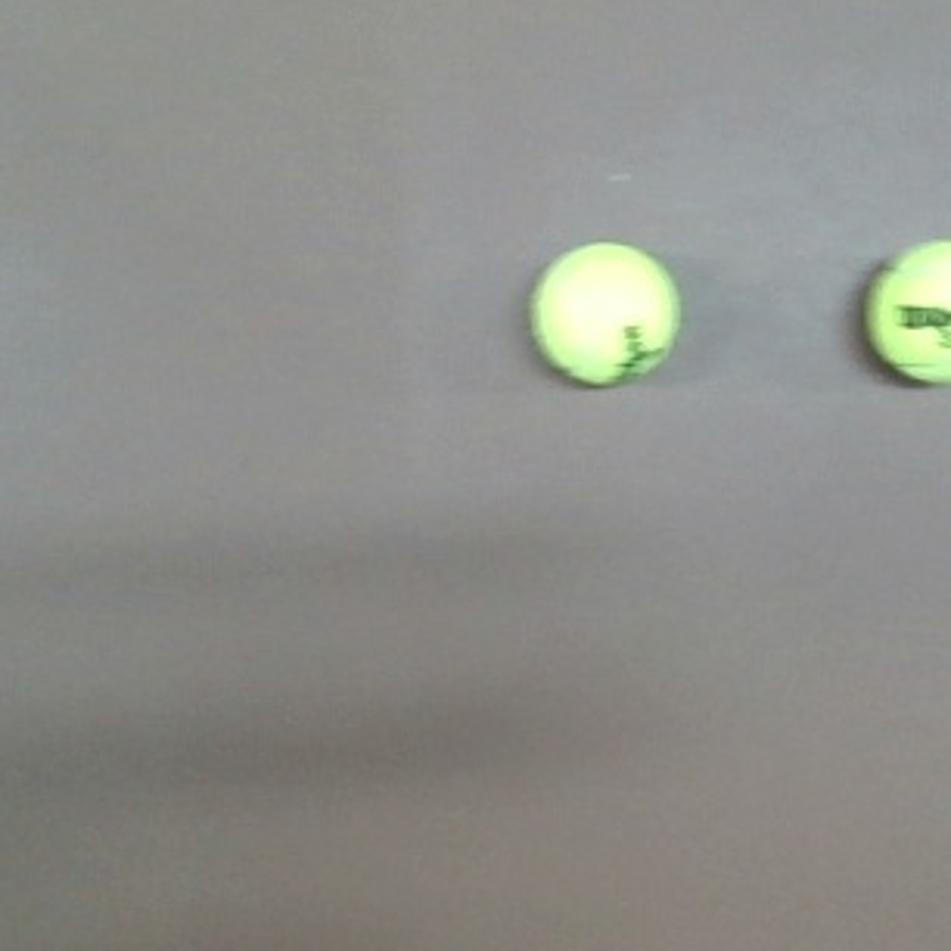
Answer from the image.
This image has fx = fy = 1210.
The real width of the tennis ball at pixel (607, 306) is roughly 7.1 centimetres.
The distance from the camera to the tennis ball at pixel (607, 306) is 56.9 centimetres.
